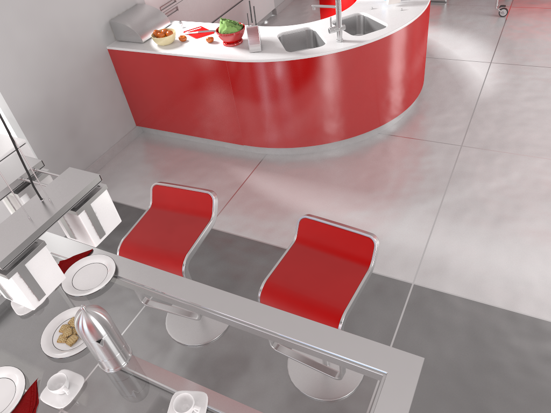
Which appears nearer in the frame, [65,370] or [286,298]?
[65,370]

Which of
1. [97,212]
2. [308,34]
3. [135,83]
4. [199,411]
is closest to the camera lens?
[97,212]

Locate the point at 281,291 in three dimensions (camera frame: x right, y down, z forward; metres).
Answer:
(0.03, 0.37, 2.06)

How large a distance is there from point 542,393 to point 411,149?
210 cm

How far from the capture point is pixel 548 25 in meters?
5.25

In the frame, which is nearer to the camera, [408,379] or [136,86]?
[408,379]

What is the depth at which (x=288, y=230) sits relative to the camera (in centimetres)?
338

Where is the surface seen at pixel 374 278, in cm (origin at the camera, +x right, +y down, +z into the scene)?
(61, 45, 297)

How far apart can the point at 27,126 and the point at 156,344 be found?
104 inches

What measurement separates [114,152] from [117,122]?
281 mm

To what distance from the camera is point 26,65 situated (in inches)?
136

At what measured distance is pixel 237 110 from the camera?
12.7 ft

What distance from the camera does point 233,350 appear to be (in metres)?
1.57

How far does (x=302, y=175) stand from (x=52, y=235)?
2.12m

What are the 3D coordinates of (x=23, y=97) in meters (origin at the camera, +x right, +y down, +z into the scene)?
(-1.84, -0.80, 3.49)

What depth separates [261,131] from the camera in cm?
392

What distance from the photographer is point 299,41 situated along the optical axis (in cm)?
389

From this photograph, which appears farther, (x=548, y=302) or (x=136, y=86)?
(x=136, y=86)

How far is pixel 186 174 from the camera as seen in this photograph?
4039 mm

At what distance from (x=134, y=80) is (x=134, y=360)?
3.15 meters

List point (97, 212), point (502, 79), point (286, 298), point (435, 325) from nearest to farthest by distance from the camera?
point (97, 212), point (286, 298), point (435, 325), point (502, 79)

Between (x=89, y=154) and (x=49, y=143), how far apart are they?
418mm

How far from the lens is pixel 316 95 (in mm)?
3648
